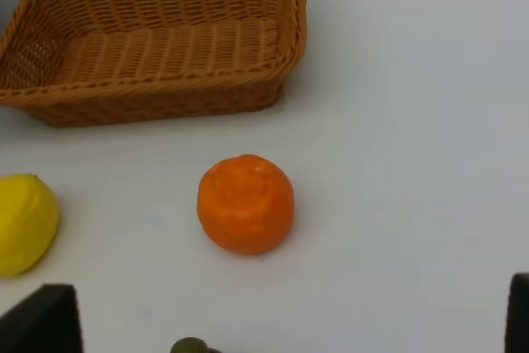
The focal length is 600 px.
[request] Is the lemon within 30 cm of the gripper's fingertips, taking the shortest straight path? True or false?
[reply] false
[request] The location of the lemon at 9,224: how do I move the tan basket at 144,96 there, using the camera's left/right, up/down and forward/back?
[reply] left by 8.4 cm, down by 9.8 cm and back by 6.0 cm
